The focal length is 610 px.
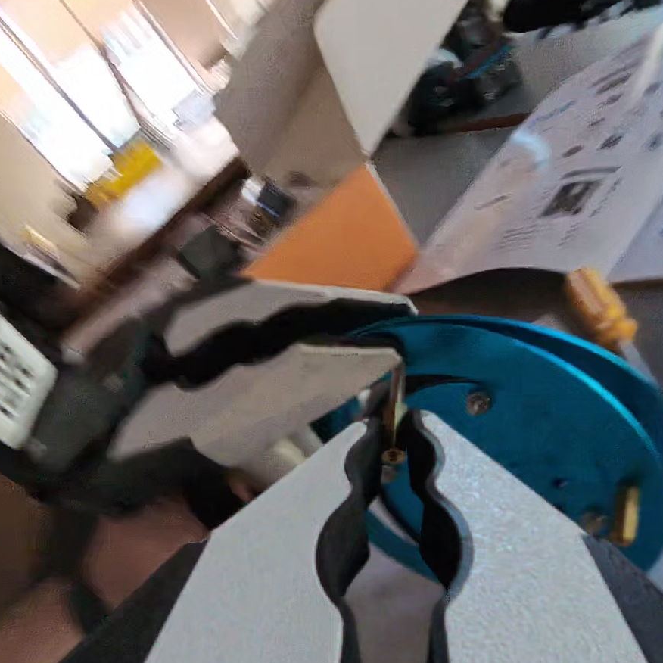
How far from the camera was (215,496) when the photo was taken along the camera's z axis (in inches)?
8.07

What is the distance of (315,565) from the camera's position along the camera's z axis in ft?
0.280

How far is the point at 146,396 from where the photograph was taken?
23.1 cm

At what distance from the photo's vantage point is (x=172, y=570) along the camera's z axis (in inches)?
3.42

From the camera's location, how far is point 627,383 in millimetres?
150

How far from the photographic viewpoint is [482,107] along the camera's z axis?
75.8 centimetres

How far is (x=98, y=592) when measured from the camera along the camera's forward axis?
276mm

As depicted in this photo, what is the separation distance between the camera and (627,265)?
332mm
